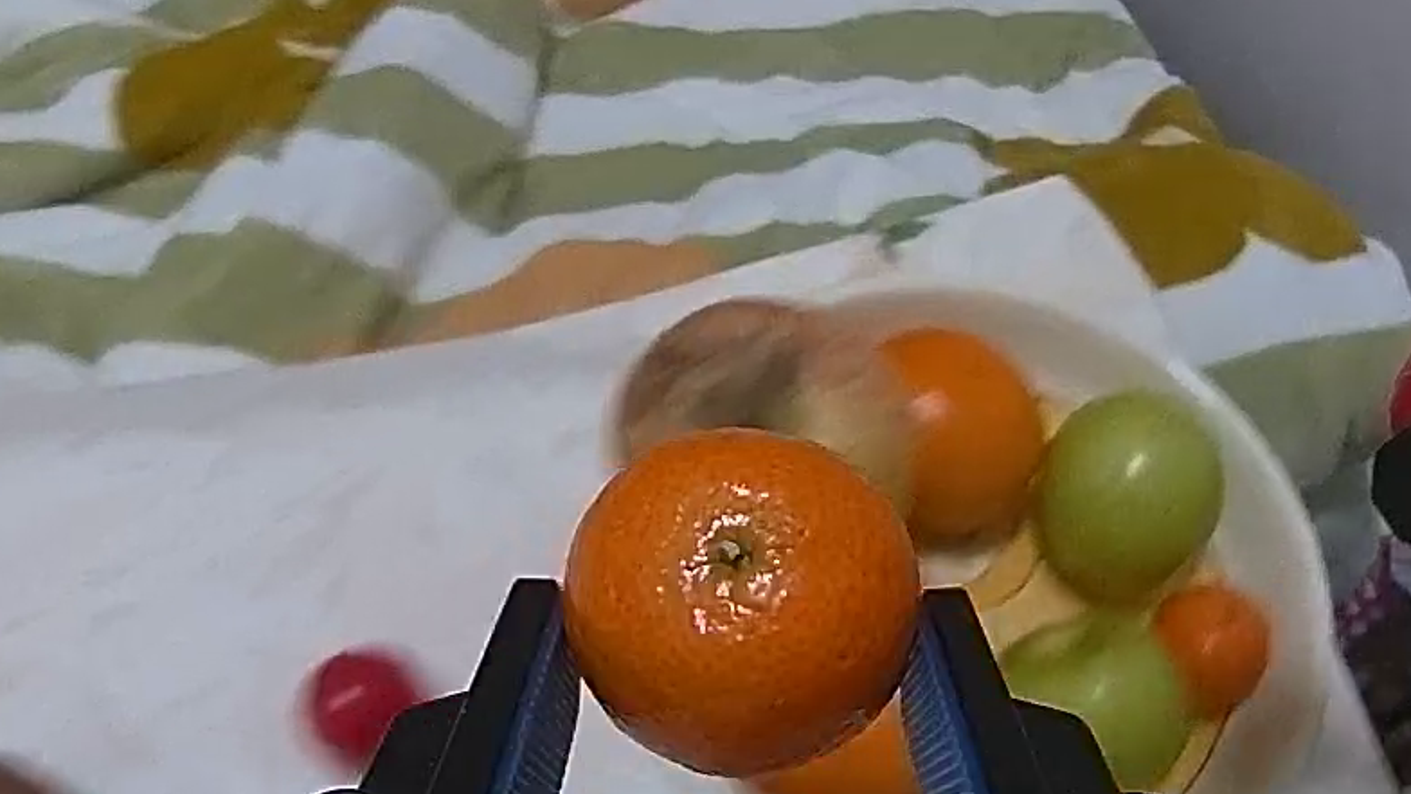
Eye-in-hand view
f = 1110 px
To get to the little red cherry tomato located at (x=355, y=695) in this view, which way must the green fruit located at (x=1134, y=469) slide, left or right?
1) right
2) left
Answer: 2
Does sliding the green fruit located at (x=1134, y=469) across to the large orange located at (x=745, y=582) bring it closer to the camera or take it farther from the camera?
1) farther
2) closer
Answer: 2
Is the large orange located at (x=745, y=582) under 50 mm wide?
1) No
2) Yes
Answer: 2
To end up at the large orange located at (x=745, y=582), does the little red cherry tomato located at (x=355, y=695) have to move farther from the camera or closer to it?
1) closer
2) farther
Answer: 1
To end up at the green fruit located at (x=1134, y=469), should the large orange located at (x=745, y=582) be nudged left or right?
1) right
2) left
Answer: 1
The green fruit located at (x=1134, y=469) doesn't move. Which direction in the frame, up or down, does the little red cherry tomato located at (x=355, y=695) have to travel to reach it?
1) up
2) down
Answer: 1
